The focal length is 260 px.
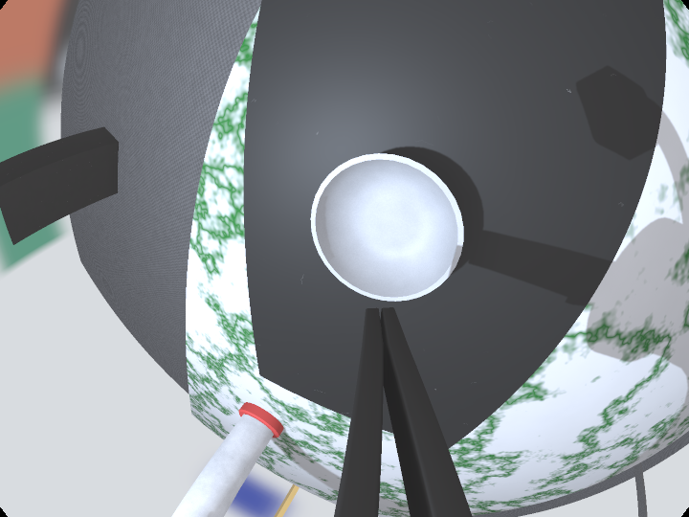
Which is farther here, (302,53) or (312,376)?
(312,376)

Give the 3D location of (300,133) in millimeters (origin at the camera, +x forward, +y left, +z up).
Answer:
(158, 29, 82)

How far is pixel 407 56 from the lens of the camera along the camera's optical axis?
0.114m

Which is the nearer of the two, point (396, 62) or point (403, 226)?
point (396, 62)

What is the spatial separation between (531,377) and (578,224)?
0.461 ft

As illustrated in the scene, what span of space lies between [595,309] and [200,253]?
1.205 ft

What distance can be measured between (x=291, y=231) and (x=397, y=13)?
166mm

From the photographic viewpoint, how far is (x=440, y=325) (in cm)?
18.4

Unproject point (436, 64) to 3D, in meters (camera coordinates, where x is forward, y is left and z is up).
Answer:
(0.110, -0.050, 0.105)

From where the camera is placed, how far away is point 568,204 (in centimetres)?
11.3

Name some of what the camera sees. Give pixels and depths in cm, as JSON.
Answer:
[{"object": "bowl", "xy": [387, 227], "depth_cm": 16.2}]

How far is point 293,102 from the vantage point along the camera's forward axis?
14.9 cm

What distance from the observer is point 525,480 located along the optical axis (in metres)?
0.258

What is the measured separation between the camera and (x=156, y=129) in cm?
112.5

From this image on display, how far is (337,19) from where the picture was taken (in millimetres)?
113

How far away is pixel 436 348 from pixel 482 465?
27.4cm

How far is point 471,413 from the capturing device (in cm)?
21.8

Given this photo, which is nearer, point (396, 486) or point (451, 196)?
point (451, 196)
